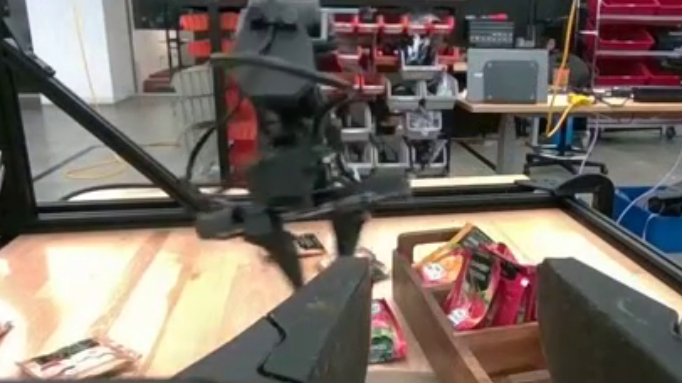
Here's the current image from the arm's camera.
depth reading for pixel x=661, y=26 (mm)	3315
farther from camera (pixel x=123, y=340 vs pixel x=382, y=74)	pixel x=382, y=74
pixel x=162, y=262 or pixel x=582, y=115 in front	pixel x=162, y=262
